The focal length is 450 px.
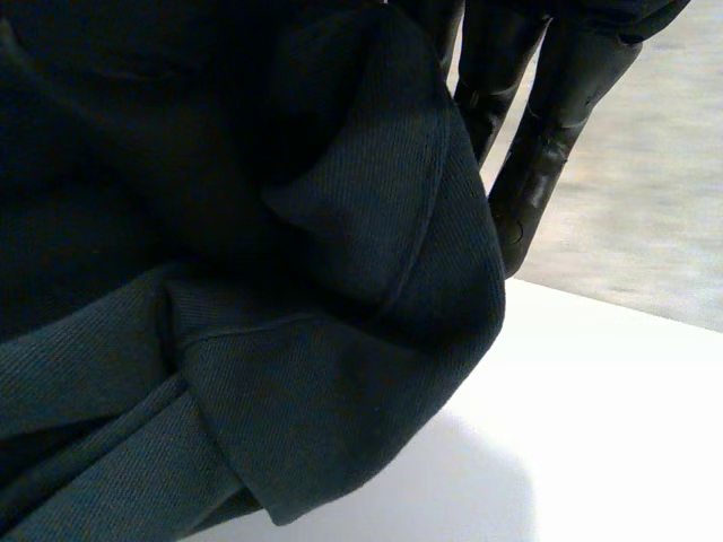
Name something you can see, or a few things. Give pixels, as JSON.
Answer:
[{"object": "cloth", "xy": [284, 340]}]

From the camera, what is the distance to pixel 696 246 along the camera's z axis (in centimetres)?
43.1

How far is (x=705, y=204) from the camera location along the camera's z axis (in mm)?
421

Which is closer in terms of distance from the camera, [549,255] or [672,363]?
[672,363]

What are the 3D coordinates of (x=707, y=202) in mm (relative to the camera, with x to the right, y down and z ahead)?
(334, -62, 420)

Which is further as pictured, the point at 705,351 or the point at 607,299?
the point at 607,299

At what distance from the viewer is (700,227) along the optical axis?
0.426 m

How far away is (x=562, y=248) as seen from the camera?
1.532ft

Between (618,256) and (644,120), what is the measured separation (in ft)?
0.439

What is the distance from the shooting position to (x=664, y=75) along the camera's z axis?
0.405 metres

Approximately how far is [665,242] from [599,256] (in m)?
0.061

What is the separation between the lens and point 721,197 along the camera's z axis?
41.5 centimetres

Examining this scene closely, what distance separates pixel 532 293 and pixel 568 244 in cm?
7.8

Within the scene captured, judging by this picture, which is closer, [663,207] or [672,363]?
[672,363]

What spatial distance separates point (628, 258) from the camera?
45.1 cm

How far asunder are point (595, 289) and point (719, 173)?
0.497 ft

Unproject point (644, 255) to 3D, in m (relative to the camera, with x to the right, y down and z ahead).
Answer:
(0.290, -0.012, 0.446)

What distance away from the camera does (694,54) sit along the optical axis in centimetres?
39.5
